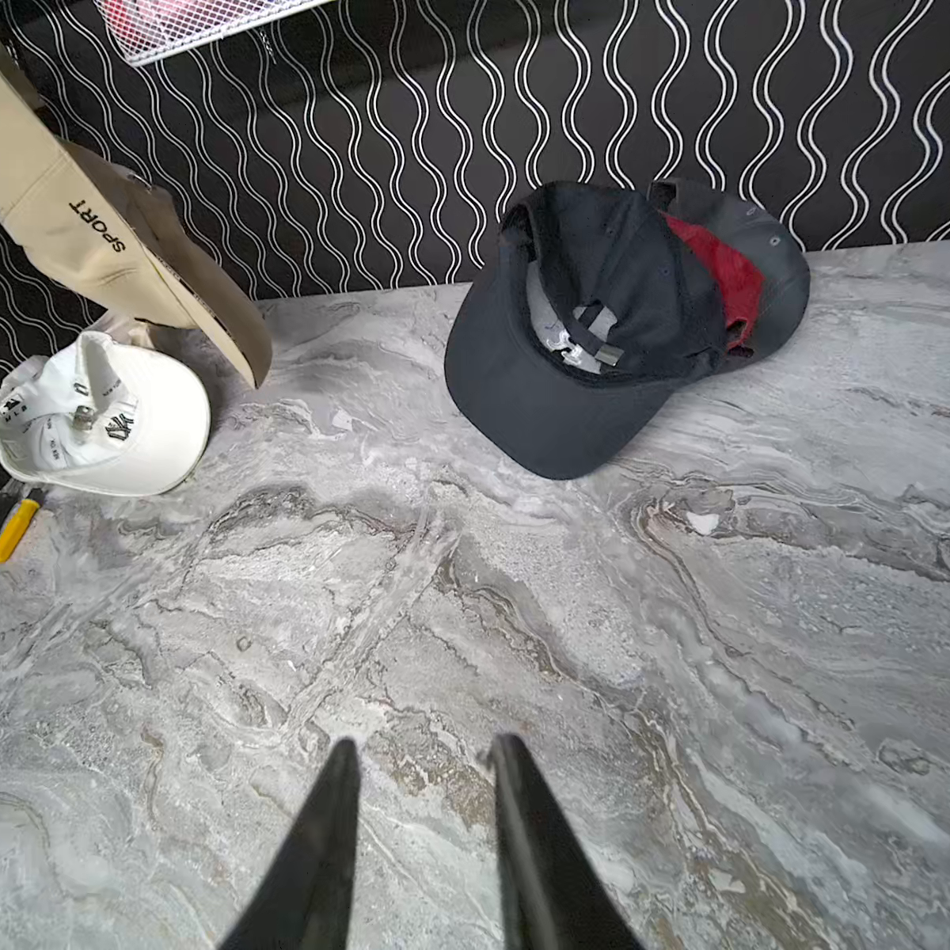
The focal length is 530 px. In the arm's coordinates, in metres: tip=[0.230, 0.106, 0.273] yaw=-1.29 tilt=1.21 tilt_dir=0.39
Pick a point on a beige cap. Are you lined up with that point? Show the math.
Beige cap: pixel (99, 232)
Spot straight below the gripper: (566, 911)
Error right in the picture ≈ -0.266 m
Error up in the picture ≈ 0.356 m
Picture right, in the arm's axes = (cos(yaw), sin(yaw)) = (cos(-1.29), sin(-1.29)) = (0.277, -0.961)
Picture up, in the arm's axes = (-sin(yaw), cos(yaw)) = (0.961, 0.277)
Move = error right × picture right + error up × picture up = -0.266 × (0.277, -0.961) + 0.356 × (0.961, 0.277) = (0.268, 0.354) m
New position = tip + move = (0.230, 0.106) + (0.268, 0.354) = (0.498, 0.460) m
Length of the move = √(0.268² + 0.354²) = 0.444 m
Lined up (within 0.02 m)? 0.444 ≥ 0.02, so no
